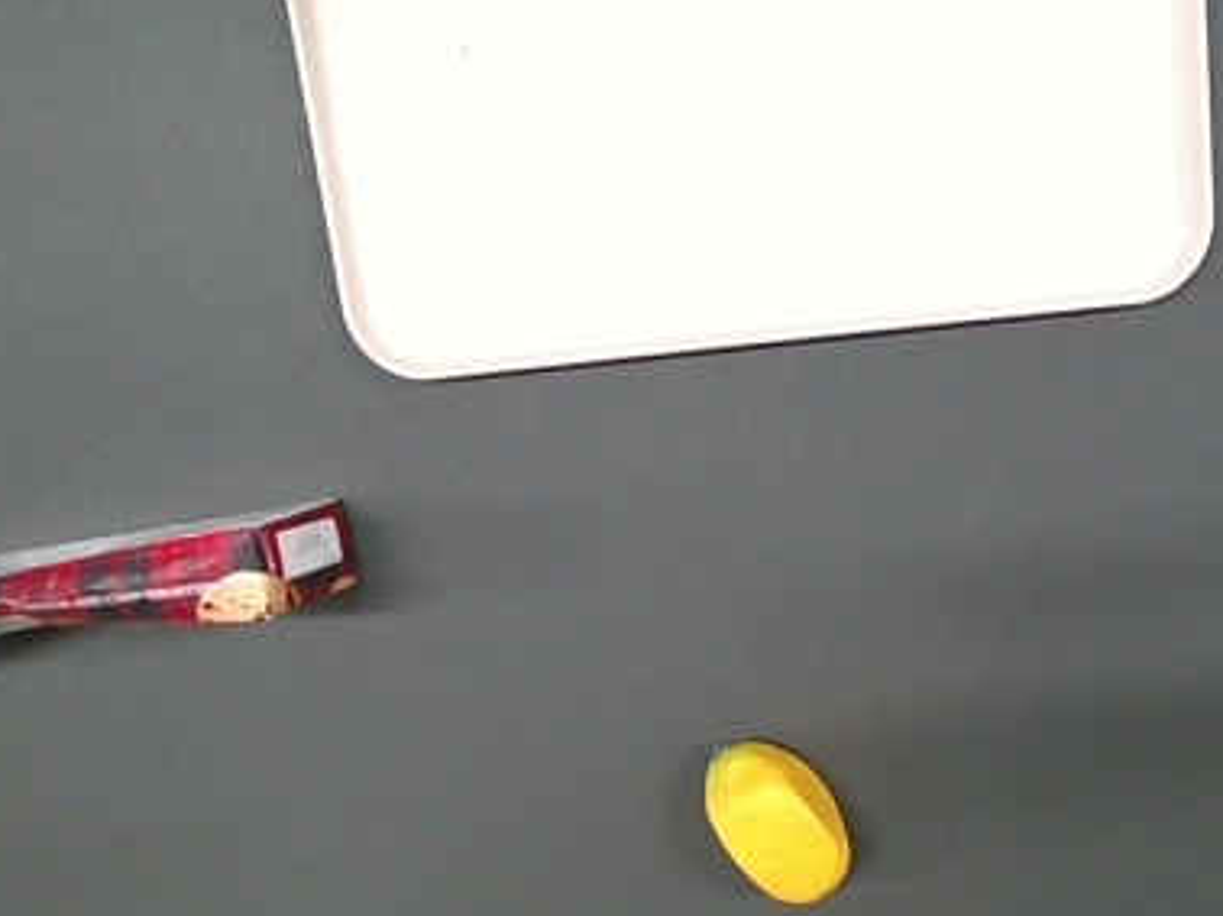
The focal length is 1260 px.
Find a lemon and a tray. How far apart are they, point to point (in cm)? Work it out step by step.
Lemon: pixel (774, 820), depth ≈ 56.2 cm
Tray: pixel (749, 50), depth ≈ 52.7 cm
Difference in the image plane ≈ 33.2 cm
Depth difference = 56.2 - 52.7 = 3.5 cm
Straight-line distance = √(difference in the image plane² + depth difference²) = √(33.2² + 3.5²) = 33.4 cm
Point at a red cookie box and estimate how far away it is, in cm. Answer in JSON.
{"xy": [56, 593], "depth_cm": 51.1}
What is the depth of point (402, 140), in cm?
54.0
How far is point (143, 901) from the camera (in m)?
0.631
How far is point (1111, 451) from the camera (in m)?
0.563
